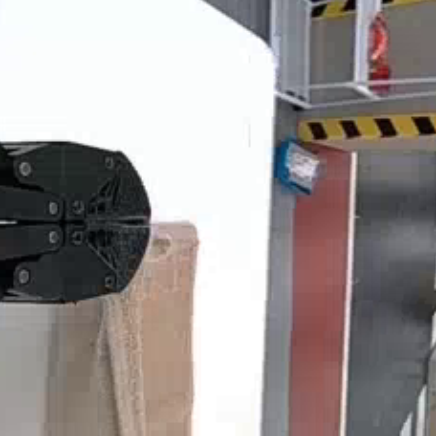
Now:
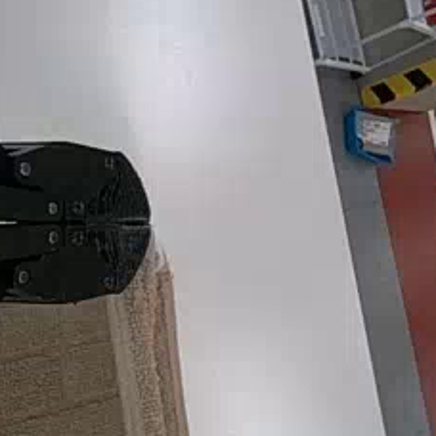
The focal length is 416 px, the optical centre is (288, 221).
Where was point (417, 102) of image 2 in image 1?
[345, 146]
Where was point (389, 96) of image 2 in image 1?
[321, 134]
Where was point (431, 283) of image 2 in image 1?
[319, 307]
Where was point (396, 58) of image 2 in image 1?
[336, 105]
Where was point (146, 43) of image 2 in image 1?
[159, 166]
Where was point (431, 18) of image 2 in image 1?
[372, 87]
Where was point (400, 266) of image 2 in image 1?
[296, 288]
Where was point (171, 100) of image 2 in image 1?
[166, 210]
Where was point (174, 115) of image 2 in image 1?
[167, 222]
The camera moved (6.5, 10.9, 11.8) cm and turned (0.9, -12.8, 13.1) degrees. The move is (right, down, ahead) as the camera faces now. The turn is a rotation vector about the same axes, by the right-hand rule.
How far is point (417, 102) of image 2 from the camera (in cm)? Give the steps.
Same point in image 1: (345, 146)
Lens distortion: small
Without the rotation = (345, 146) rotated by (-0.9, 12.8, -13.1) degrees = (424, 126)
Shift in y = 126 - 102 = 24 px
Pixels from centre = 126 - 221 = -95 px
Depth = (focal length * move down - pixels from centre * move ahead) / shift = (416 * 10.9 - (-95) * 11.8) / 24 = (4534.4 - (-1121)) / 24 = 5655.4 / 24 = 235.6 cm
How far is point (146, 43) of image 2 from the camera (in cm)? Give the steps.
Same point in image 1: (159, 166)
Lens distortion: small
Without the rotation = (159, 166) rotated by (-0.9, 12.8, -13.1) degrees = (247, 194)
Shift in y = 194 - 43 = 151 px
Pixels from centre = 194 - 221 = -27 px
Depth = (focal length * move down - pixels from centre * move ahead) / shift = (416 * 10.9 - (-27) * 11.8) / 151 = (4534.4 - (-318.6)) / 151 = 4853 / 151 = 32.1 cm
